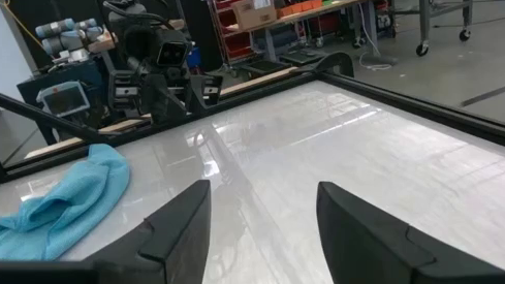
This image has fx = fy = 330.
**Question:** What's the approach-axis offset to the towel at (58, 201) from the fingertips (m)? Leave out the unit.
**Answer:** 0.307

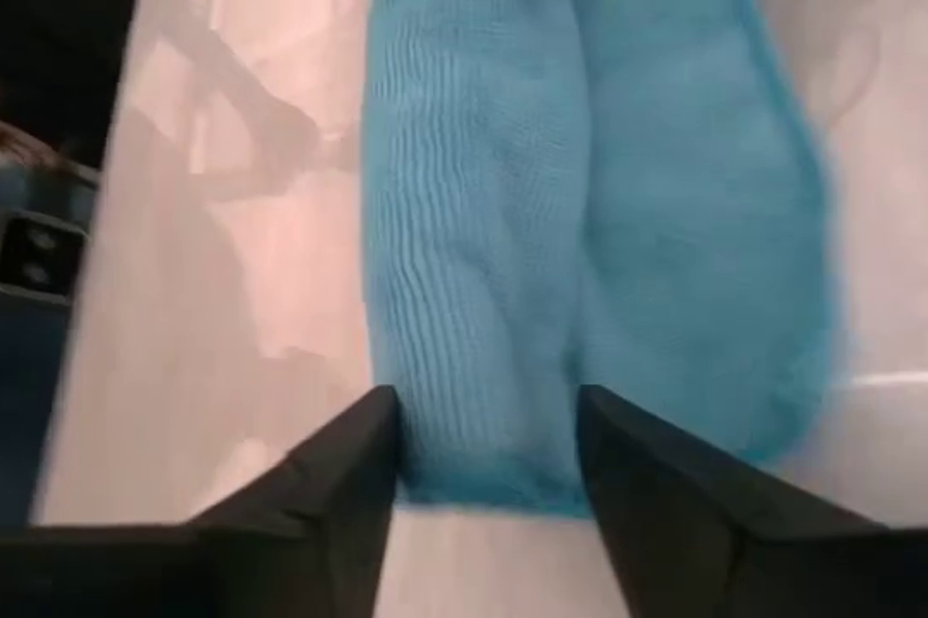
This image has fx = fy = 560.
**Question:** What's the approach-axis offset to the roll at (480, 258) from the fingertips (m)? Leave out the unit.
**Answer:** 0.015

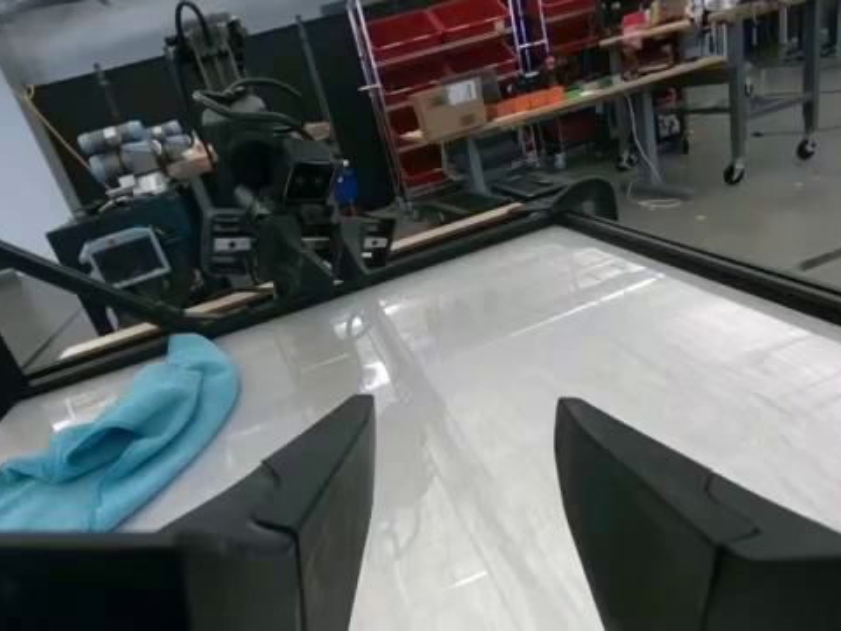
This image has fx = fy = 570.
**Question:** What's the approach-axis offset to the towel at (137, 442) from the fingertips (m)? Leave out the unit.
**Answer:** 0.292

